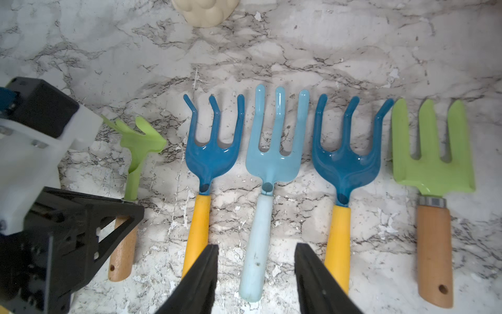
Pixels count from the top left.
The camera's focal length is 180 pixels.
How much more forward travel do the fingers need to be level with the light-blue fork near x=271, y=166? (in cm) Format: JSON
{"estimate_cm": 11.3}

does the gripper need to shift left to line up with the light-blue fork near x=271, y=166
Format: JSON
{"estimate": false}

